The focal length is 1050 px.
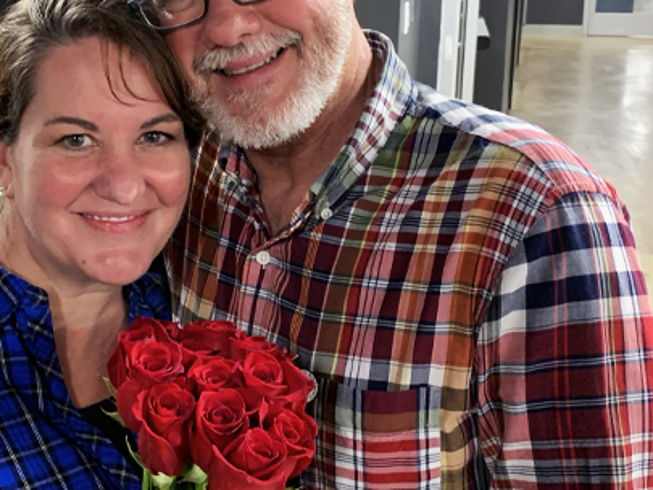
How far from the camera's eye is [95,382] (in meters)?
1.31

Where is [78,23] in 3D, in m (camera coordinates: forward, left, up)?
(1.20, 0.29, 0.26)

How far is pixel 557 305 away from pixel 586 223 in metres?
0.10

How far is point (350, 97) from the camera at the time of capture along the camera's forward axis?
142cm

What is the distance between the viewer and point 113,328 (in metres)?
1.36

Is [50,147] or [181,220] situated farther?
[181,220]

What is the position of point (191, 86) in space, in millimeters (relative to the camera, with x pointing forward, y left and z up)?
(1270, 166, 195)

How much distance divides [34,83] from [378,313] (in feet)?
1.60

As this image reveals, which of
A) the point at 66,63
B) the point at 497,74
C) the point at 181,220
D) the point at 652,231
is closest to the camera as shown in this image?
the point at 66,63

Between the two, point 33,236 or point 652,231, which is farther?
point 652,231

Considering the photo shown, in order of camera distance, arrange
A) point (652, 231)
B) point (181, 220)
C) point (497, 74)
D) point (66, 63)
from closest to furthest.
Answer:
1. point (66, 63)
2. point (181, 220)
3. point (652, 231)
4. point (497, 74)

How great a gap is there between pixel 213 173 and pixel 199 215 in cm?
6

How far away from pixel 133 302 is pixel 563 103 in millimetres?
9551

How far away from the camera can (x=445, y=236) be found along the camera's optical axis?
123 cm

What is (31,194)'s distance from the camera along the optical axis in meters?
1.20

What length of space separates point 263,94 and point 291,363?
1.48ft

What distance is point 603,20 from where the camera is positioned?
52.7ft

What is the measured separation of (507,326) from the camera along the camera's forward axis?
1.19 meters

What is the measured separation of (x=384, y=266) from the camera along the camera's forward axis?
4.13ft

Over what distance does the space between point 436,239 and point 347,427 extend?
25cm

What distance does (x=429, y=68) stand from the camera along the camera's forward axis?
586cm

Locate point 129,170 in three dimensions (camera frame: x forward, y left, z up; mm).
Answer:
(1195, 228, 87)
